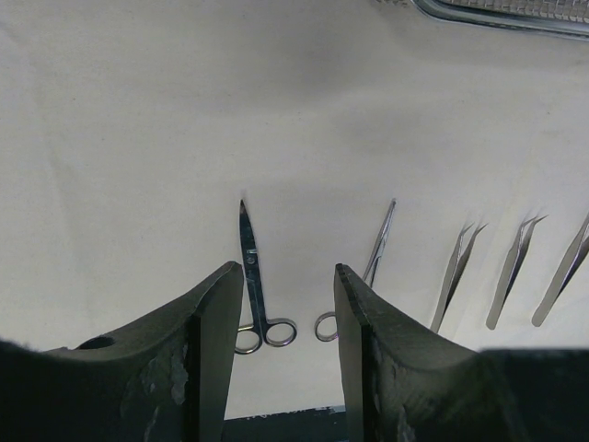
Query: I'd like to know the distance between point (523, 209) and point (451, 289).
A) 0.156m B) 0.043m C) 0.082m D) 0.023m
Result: C)
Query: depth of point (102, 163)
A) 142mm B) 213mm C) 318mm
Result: B)
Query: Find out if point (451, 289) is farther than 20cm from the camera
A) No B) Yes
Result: B)
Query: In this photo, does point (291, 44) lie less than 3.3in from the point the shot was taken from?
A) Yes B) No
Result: B)
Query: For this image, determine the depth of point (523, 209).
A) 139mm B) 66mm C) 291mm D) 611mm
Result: C)
